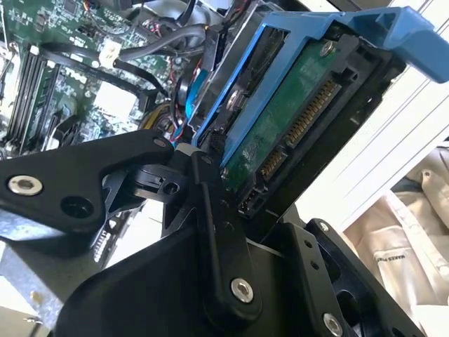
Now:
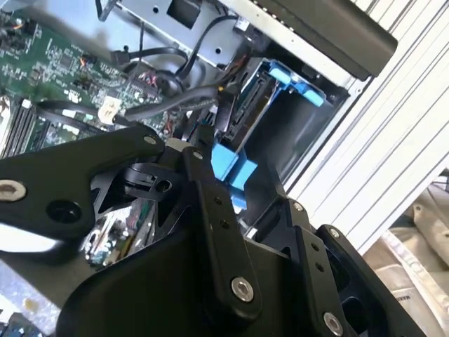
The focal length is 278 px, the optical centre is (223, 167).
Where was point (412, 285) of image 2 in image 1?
[409, 245]
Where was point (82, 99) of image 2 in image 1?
[88, 47]
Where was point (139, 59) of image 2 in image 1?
[142, 4]
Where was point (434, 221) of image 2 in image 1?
[442, 186]
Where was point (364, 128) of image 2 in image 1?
hidden
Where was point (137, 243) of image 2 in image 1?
hidden
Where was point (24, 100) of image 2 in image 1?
[32, 46]
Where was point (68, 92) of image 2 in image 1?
[74, 39]
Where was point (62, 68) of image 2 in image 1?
[66, 13]
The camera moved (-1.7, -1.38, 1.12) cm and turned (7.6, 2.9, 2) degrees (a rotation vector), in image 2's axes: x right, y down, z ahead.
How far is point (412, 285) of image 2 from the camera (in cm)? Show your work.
In image 1: (409, 245)
Lens distortion: small
Corrected for the turn = (409, 245) rotated by (-7.6, -2.9, -2) degrees = (400, 277)
Shift in x = 400 − 412 = -12 px
Pixels from centre = 400 − 223 = 177 px
Depth = (focal length × move right − pixels from centre × move ahead) / shift = (278 × (-1.7) − 177 × 1.12) / (-12) = (-472.6 − 198.24) / (-12) = -670.84 / (-12) = 55.9 cm
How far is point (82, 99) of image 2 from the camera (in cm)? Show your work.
In image 1: (88, 47)
Lens distortion: small
Corrected for the turn = (88, 47) rotated by (-7.6, -2.9, -2) degrees = (73, 91)
Shift in x = 73 − 82 = -9 px, too small to triangulate
Depth by eye ≈ 32.7 cm
